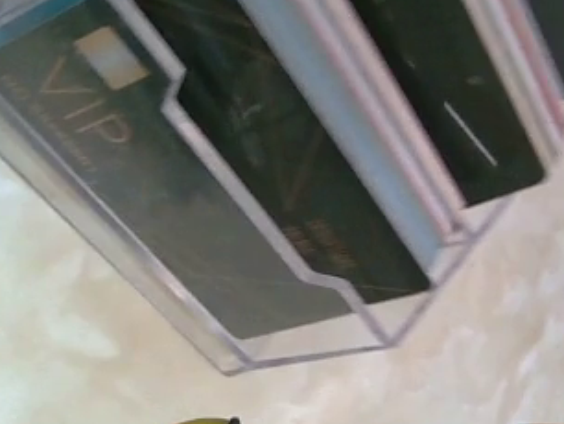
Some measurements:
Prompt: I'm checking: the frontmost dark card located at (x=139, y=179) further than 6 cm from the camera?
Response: yes

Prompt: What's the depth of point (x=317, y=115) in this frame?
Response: 13.0 cm

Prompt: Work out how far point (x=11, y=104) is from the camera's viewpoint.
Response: 14.5 cm

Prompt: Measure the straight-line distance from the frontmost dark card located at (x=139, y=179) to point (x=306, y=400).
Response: 9.3 cm

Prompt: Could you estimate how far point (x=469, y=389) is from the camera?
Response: 26.2 cm

